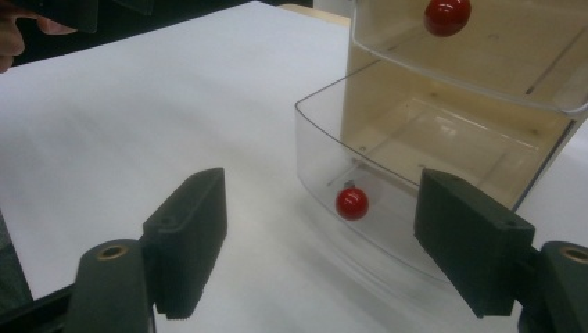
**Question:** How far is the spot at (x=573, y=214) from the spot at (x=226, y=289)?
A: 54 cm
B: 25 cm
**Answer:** B

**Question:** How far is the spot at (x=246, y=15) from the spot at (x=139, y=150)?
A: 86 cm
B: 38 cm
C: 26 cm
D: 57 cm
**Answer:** B

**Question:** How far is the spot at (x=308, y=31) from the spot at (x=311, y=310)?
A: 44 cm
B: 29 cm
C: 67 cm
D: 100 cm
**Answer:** A

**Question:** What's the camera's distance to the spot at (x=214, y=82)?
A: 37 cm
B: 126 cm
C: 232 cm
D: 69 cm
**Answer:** A

